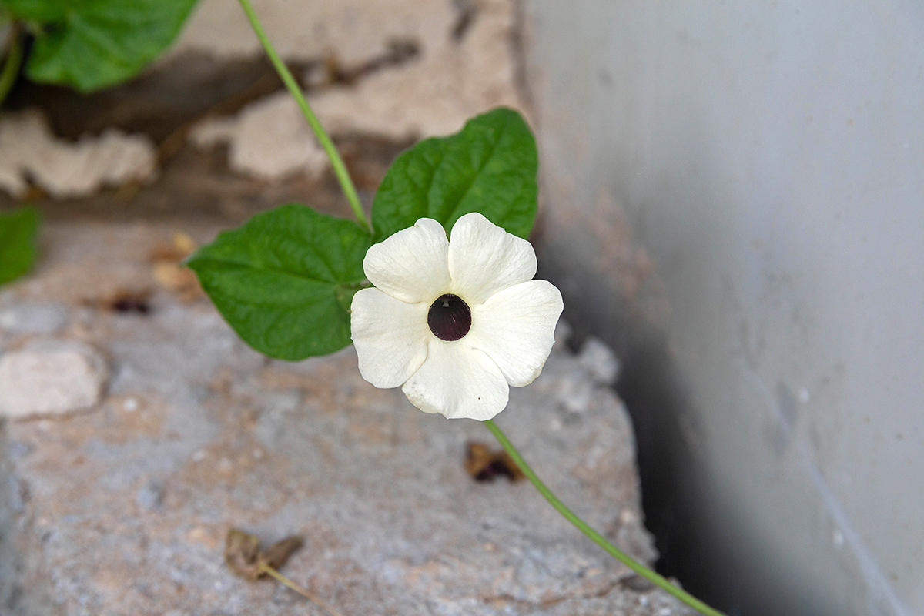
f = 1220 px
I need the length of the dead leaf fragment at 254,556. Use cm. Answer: Maybe 1.7 cm.
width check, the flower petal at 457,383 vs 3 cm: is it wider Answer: Nope.
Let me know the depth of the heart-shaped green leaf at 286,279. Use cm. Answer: 26.0 cm, roughly.
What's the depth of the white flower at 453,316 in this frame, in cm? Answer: Roughly 22.9 cm from the viewpoint.
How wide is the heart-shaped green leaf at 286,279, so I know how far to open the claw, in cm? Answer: 3.3 cm wide.
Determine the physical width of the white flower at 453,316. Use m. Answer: 0.038 m, roughly.
